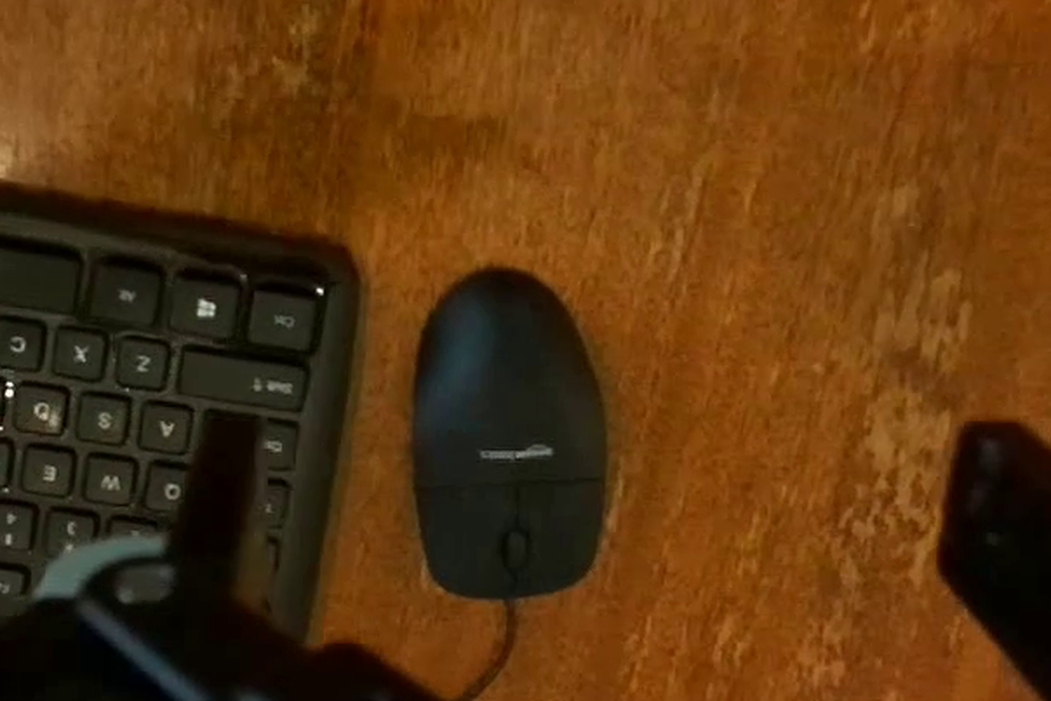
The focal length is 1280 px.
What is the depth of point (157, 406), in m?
0.391
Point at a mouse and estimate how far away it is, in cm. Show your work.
Location: (508, 413)
Opposite edges: (510, 270), (510, 604)
Size in pixels = 604 − 270 = 334 px
True size ≈ 10.9 cm
Distance = focal length × true size ÷ size in pixels = 1280 × 10.9 ÷ 334 = 41.8 cm
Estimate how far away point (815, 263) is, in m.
0.409
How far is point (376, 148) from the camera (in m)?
0.393
